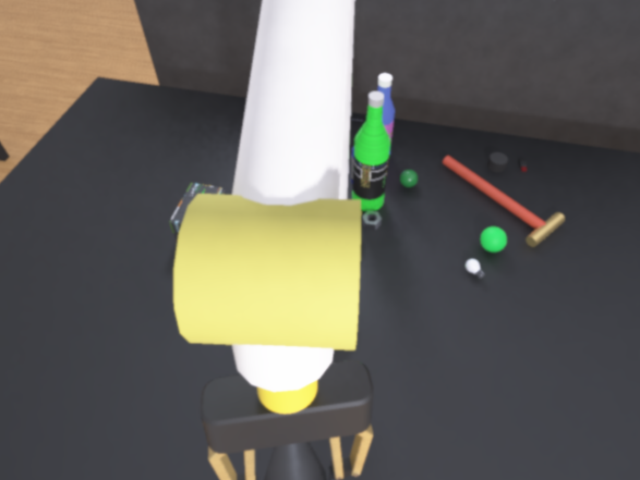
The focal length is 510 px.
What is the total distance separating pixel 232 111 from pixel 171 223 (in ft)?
1.563

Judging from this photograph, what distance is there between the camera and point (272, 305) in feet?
0.858

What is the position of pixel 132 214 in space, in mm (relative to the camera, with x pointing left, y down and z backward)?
(435, -59, -1192)

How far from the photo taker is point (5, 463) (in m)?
0.865

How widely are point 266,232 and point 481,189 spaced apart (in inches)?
41.02

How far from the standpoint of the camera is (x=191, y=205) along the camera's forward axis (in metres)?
0.278

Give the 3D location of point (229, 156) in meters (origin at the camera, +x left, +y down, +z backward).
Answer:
(0.235, -0.218, -1.312)

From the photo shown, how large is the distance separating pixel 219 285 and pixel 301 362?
0.079m

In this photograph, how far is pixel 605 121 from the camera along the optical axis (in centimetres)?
159.3

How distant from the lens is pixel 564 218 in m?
1.137

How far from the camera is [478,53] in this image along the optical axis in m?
1.517

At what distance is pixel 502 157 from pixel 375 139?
1.357ft

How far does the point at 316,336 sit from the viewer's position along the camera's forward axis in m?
0.272

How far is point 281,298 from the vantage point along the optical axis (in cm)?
26.0

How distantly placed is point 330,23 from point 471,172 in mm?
963

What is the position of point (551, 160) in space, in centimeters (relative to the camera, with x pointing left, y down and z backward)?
(-60.0, -20.6, -128.6)

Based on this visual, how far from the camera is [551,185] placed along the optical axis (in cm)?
123.1
